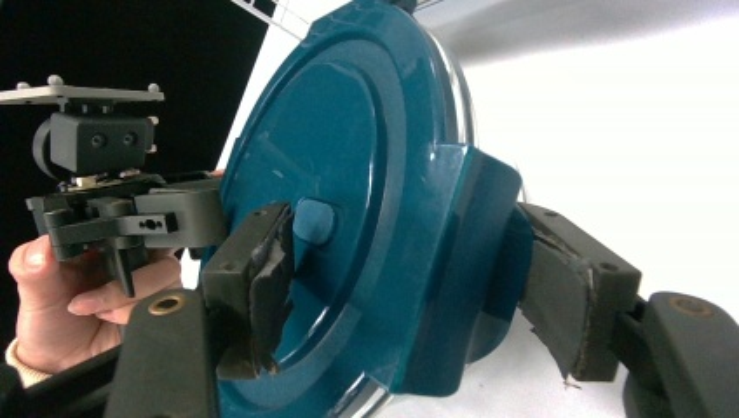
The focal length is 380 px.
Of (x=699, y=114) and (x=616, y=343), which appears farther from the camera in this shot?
(x=699, y=114)

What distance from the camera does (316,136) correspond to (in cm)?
10.4

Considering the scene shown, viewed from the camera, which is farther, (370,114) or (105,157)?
(105,157)

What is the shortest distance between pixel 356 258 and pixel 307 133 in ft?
0.160

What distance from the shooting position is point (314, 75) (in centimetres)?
11.6

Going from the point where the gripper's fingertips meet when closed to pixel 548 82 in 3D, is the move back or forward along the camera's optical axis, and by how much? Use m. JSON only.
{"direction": "forward", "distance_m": 0.033}

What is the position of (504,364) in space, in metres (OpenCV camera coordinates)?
(0.046, 0.053, 0.129)

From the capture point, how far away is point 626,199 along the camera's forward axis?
114 mm

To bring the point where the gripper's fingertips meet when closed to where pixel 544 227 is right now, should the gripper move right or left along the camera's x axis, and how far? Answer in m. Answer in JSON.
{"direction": "right", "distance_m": 0.027}

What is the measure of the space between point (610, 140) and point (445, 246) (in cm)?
9.3

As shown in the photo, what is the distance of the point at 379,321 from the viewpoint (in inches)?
2.72

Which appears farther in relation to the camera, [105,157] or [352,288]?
[105,157]

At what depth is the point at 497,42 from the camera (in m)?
0.170

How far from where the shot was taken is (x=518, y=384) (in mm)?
123

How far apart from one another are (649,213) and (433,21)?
0.504 feet

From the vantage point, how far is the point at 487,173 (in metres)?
0.065

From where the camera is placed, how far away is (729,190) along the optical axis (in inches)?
3.80

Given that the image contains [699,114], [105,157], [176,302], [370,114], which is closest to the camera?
[176,302]

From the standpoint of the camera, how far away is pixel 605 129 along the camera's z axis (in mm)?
124

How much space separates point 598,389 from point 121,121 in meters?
0.257

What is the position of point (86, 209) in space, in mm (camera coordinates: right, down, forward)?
(-137, 1, 182)

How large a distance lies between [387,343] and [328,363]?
0.016 m

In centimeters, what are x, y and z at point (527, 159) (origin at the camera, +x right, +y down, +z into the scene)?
(6.0, -1.9, 14.3)

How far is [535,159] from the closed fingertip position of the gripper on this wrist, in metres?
0.065

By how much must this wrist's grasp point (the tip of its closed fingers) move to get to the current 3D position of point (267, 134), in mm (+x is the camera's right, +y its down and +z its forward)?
(-48, -35, 33)

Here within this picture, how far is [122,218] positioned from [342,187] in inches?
4.75

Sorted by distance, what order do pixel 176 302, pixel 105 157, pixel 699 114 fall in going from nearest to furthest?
pixel 176 302 → pixel 699 114 → pixel 105 157
